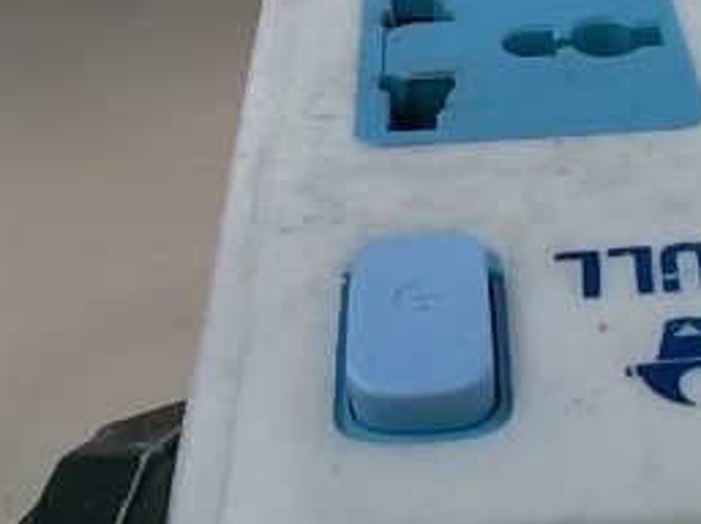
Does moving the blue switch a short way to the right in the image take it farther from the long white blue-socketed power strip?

No

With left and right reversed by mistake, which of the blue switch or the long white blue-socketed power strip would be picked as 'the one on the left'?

The long white blue-socketed power strip

